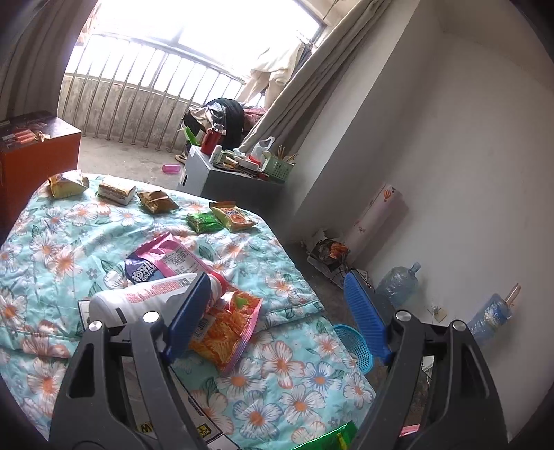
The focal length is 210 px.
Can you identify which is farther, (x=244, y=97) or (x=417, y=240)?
(x=244, y=97)

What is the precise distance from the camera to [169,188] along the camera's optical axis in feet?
4.62

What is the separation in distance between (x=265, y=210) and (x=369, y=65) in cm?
128.3

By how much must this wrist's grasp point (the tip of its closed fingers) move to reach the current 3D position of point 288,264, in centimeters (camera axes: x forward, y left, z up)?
(33.3, -2.3, -6.2)

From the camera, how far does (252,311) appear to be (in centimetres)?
29.6

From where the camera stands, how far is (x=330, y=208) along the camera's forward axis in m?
1.68

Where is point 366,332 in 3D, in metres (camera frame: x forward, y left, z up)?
(0.082, -0.041, -0.051)

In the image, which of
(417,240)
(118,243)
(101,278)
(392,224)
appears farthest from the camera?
(392,224)

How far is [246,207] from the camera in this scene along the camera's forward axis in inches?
51.62

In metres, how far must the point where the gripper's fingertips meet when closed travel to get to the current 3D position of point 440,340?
0.10

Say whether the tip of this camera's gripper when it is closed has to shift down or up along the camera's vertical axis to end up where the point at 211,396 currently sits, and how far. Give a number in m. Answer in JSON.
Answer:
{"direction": "down", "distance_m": 0.163}

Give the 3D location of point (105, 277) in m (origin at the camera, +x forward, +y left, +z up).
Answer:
(0.200, 0.224, -0.074)

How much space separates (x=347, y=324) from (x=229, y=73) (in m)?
2.43

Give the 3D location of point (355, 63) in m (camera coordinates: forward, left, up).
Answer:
(1.154, -0.558, 1.133)

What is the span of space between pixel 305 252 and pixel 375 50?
1648mm

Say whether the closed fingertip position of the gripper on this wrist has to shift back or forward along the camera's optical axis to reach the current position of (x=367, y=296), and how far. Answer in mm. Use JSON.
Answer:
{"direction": "back", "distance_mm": 39}

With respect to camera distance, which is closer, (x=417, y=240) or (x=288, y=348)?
(x=288, y=348)

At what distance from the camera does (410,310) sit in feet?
4.39

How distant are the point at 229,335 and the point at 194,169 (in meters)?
1.05

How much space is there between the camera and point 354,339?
30.76 inches

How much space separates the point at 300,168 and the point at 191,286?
4.689ft

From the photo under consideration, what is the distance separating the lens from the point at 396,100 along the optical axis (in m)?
1.29

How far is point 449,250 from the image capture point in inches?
46.97

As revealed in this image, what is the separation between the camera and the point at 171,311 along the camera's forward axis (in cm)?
7.6

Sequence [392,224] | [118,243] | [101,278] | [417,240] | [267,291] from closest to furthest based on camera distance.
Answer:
[101,278] < [118,243] < [267,291] < [417,240] < [392,224]

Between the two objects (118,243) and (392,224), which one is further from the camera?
(392,224)

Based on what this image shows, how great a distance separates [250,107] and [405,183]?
1.46 meters
